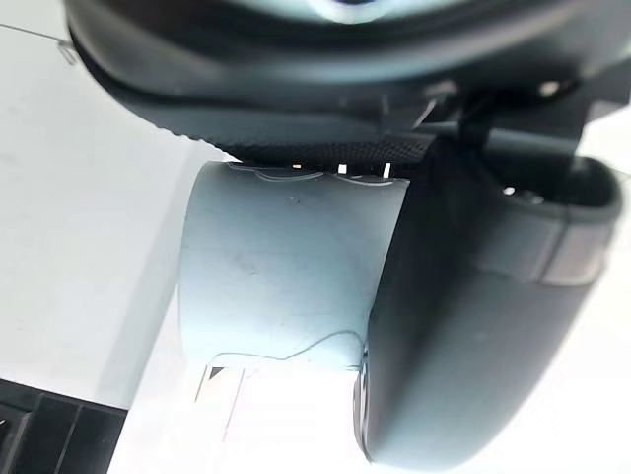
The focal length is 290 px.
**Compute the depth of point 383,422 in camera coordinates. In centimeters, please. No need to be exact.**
7 centimetres

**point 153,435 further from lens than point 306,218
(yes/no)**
Yes

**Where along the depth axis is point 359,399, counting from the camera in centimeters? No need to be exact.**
8 centimetres

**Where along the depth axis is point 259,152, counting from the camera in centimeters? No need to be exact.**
8 centimetres

